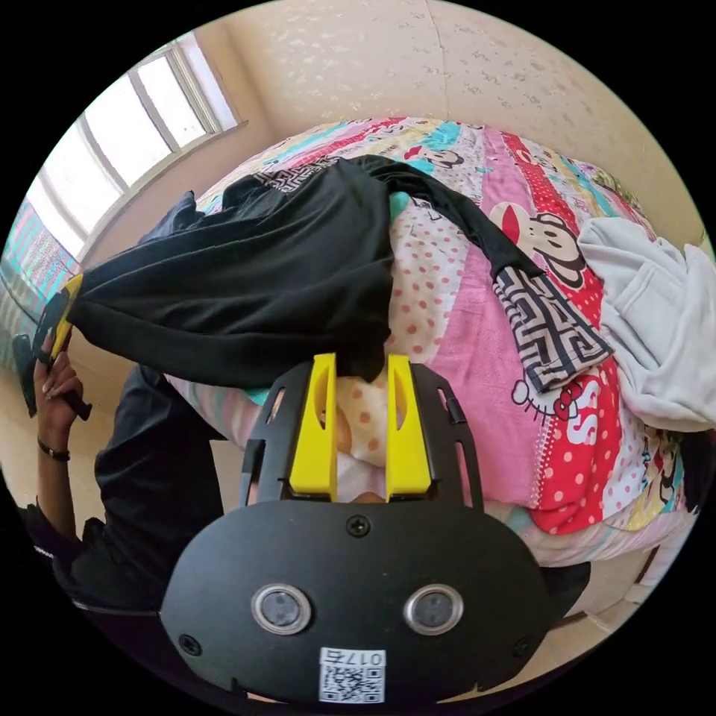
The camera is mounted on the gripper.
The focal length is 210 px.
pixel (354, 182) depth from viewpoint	31.3cm.
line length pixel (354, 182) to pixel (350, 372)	38.8cm.
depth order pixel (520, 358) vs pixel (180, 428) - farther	Pixel (180, 428).
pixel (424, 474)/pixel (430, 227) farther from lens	Pixel (430, 227).
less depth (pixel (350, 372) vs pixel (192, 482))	Pixel (350, 372).
